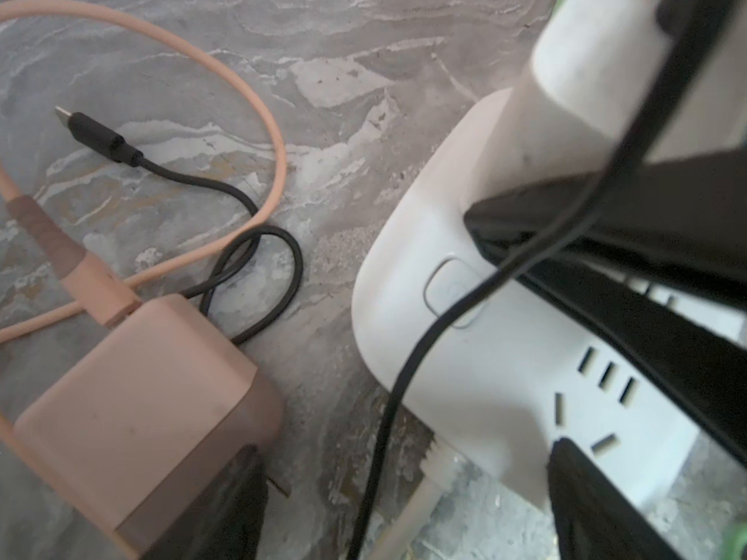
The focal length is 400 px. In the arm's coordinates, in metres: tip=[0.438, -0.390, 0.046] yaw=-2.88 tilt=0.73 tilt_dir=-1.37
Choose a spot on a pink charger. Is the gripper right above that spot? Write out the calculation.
Pink charger: pixel (145, 400)
Going straight down, the gripper lands at: (396, 437)
Gap right in the image ~ -0.063 m
Gap up in the image ~ 0.014 m
Image right, in the arm's axes = (cos(yaw), sin(yaw)) = (cos(-2.88), sin(-2.88)) = (-0.966, -0.259)
Image up, in the arm's axes = (-sin(yaw), cos(yaw)) = (0.259, -0.966)
Move = gap right * image right + gap up * image up = -0.063 * (-0.966, -0.259) + 0.014 * (0.259, -0.966) = (0.064, 0.003) m
Target = tip + move = (0.438, -0.390) + (0.064, 0.003) = (0.502, -0.387) m
Distance to move = sqrt(0.064**2 + 0.003**2) = 0.064 m
Lined up (within 0.02 m)? 0.064 >= 0.02, so no
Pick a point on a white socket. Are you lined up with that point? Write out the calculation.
White socket: pixel (493, 400)
Going straight down, the gripper lands at: (396, 437)
Gap right in the image ~ 0.023 m
Gap up in the image ~ 0.013 m
Image right, in the arm's axes = (cos(yaw), sin(yaw)) = (cos(-2.88), sin(-2.88)) = (-0.966, -0.259)
Image up, in the arm's axes = (-sin(yaw), cos(yaw)) = (0.259, -0.966)
Move = gap right * image right + gap up * image up = 0.023 * (-0.966, -0.259) + 0.013 * (0.259, -0.966) = (-0.019, -0.019) m
Target = tip + move = (0.438, -0.390) + (-0.019, -0.019) = (0.419, -0.409) m
Distance to move = sqrt((-0.019)**2 + (-0.019)**2) = 0.027 m
Lined up (within 0.02 m)? 0.027 >= 0.02, so no
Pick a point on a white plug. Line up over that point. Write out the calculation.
White plug: pixel (584, 58)
Going straight down, the gripper lands at: (396, 437)
Gap right in the image ~ 0.023 m
Gap up in the image ~ 0.062 m
Image right, in the arm's axes = (cos(yaw), sin(yaw)) = (cos(-2.88), sin(-2.88)) = (-0.966, -0.259)
Image up, in the arm's axes = (-sin(yaw), cos(yaw)) = (0.259, -0.966)
Move = gap right * image right + gap up * image up = 0.023 * (-0.966, -0.259) + 0.062 * (0.259, -0.966) = (-0.006, -0.066) m
Target = tip + move = (0.438, -0.390) + (-0.006, -0.066) = (0.432, -0.456) m
Distance to move = sqrt((-0.006)**2 + (-0.066)**2) = 0.066 m
Lined up already (within 0.02 m)? 0.066 >= 0.02, so no
